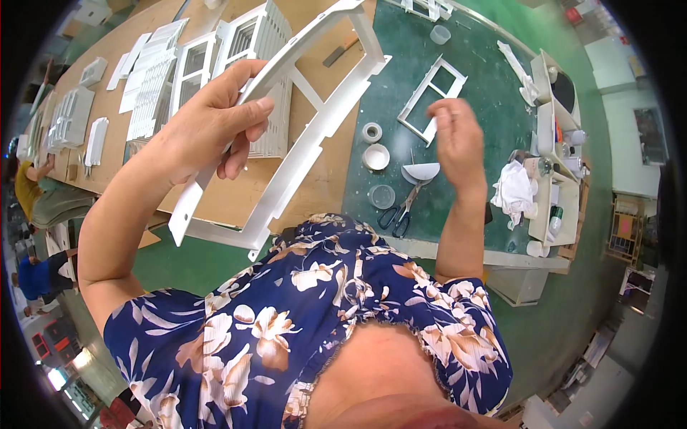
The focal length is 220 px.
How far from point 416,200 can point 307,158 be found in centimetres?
44.6

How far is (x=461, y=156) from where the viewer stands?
0.695 ft

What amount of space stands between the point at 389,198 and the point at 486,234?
0.422 m

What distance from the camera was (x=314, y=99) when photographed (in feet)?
0.709

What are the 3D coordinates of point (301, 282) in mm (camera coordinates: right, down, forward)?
(-42, 74, 230)

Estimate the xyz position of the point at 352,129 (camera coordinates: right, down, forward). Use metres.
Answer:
(0.037, -0.235, 0.571)

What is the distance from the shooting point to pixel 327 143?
0.567m

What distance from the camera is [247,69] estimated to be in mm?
140

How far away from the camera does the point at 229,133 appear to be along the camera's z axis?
5.25 inches

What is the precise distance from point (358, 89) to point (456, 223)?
22.7cm

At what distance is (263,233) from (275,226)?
0.351 m

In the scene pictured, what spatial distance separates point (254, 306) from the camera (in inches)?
7.65

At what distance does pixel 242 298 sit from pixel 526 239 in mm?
1021

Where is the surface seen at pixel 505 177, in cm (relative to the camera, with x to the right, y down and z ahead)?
(58.8, -13.5, 60.9)

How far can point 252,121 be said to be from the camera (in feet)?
0.486

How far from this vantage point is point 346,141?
0.576 metres

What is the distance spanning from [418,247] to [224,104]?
61.5 centimetres

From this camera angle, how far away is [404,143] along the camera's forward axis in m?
0.591
